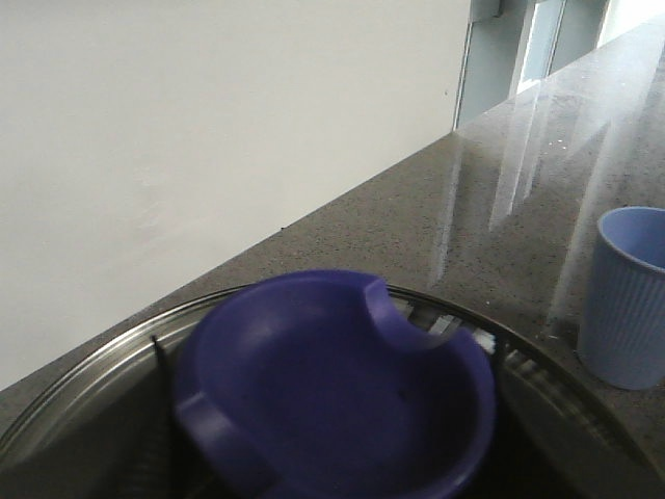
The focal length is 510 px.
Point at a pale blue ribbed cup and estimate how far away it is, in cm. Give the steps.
Position in the image: (621, 332)
Endpoints: (621, 208), (621, 387)
Size in pixels = 387 - 208 = 179 px
Actual size ≈ 12.4 cm
Depth = focal length × actual size / size in pixels = 510 × 12.4 / 179 = 35.3 cm
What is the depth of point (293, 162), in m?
0.505
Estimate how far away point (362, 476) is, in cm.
9.3
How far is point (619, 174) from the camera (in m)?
0.644
